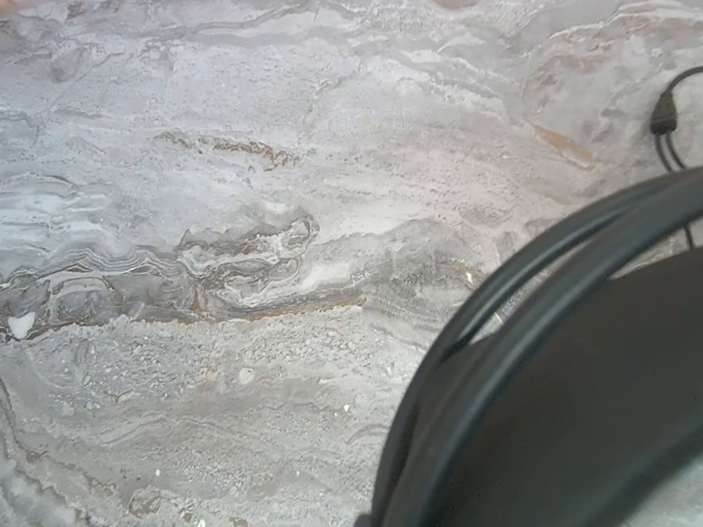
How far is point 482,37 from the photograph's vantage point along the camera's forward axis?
1.150 feet

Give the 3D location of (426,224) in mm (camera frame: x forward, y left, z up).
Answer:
(309, -53, 24)

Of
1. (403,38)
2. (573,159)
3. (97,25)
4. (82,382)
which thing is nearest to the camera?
(573,159)

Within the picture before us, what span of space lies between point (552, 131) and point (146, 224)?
306 millimetres

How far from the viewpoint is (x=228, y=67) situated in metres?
0.39

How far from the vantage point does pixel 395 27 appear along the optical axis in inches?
14.59

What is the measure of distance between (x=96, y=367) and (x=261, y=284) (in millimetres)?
125

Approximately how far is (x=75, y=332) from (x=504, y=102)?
346 millimetres

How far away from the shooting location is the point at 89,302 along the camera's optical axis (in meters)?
0.34

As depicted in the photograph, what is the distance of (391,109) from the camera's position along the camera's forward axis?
1.133ft

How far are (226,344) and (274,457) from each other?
0.253ft

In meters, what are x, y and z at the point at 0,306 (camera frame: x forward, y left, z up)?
(0.357, 0.259, -0.031)

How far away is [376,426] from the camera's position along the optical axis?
0.27 metres

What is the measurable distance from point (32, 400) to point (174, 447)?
11.3cm

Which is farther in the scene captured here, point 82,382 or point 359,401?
point 82,382

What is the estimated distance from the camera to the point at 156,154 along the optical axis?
376mm

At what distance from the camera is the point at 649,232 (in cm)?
6.3

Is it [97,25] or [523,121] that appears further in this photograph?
[97,25]

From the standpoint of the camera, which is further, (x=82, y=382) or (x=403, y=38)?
(x=403, y=38)

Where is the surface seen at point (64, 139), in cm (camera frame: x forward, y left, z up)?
(40.0, 23.6, 9.5)

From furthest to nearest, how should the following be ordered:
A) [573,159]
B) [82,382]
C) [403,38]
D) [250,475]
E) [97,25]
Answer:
[97,25]
[403,38]
[82,382]
[573,159]
[250,475]

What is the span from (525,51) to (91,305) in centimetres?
36.7

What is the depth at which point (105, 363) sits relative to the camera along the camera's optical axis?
32.4cm
